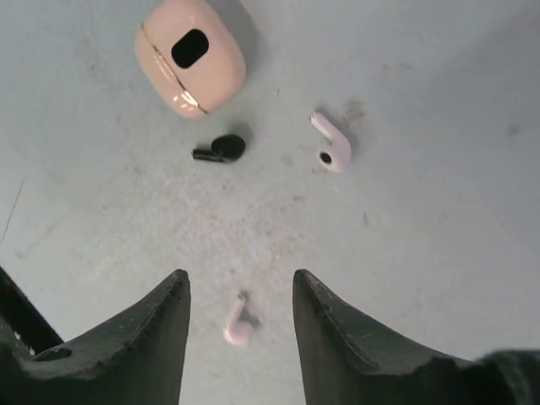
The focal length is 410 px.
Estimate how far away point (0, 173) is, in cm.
27.2
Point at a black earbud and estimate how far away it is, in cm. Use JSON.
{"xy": [228, 146], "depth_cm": 21.1}
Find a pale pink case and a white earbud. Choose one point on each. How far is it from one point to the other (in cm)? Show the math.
Pale pink case: at (189, 56), depth ≈ 18.6 cm
White earbud: at (337, 155), depth ≈ 19.3 cm
Offset across the image ≈ 8.2 cm
Depth offset = 19.3 - 18.6 = 0.7 cm
Distance = √(offset across the image² + depth offset²) = √(8.2² + 0.7²) = 8.2 cm
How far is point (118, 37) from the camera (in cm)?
21.6
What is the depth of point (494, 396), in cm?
3.5
